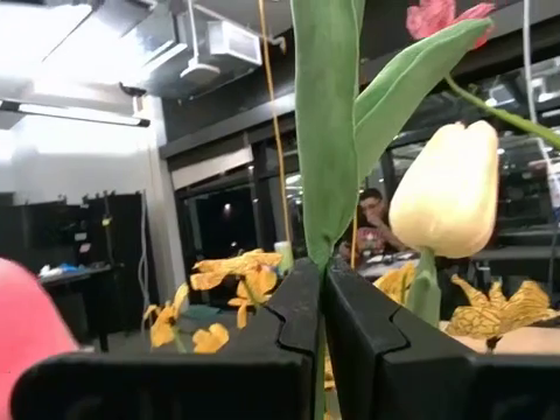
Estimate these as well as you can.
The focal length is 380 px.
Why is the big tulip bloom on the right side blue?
It isn't blue; that tulip bloom is a pale cream-yellow.

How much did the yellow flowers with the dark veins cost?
The photo can't tell me what those flowers cost.

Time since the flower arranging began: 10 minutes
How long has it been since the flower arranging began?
10 minutes

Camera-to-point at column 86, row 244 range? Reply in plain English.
Roughly 2.93 m from the viewpoint.

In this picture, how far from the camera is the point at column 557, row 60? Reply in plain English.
The point at column 557, row 60 sits about 2.68 m away.

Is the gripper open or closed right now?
It looks closed.

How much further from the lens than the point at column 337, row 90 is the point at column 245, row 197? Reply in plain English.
The gap is 3.77 m.

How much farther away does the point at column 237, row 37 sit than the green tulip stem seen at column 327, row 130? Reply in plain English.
Around 3.08 m deeper.

